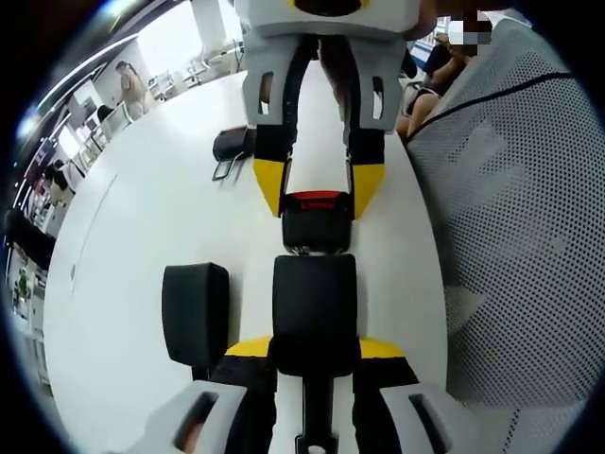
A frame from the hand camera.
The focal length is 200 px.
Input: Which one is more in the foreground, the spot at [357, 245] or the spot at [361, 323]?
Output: spot at [361, 323]
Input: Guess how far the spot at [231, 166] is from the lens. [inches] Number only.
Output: 7.7
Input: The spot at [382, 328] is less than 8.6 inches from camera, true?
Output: Yes
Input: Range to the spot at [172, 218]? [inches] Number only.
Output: 7.1
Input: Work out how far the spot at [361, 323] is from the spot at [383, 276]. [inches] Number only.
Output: 1.5
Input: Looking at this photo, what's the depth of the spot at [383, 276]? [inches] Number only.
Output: 5.5
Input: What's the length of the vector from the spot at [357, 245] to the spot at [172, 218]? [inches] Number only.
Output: 7.5
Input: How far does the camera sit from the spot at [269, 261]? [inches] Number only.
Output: 5.9
